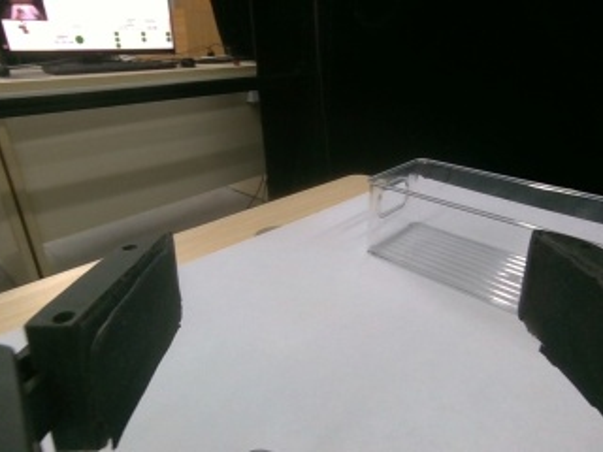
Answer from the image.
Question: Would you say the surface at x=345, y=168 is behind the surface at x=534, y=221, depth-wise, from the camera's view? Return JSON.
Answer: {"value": true}

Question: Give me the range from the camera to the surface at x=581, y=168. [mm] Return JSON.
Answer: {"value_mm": 779}

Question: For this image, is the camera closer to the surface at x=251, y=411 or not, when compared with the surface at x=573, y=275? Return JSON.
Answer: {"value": false}

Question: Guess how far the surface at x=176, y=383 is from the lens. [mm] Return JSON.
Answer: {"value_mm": 240}

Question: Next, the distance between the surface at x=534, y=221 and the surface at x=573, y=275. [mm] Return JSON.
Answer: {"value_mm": 316}

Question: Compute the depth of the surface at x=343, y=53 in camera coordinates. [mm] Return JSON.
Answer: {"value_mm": 1215}

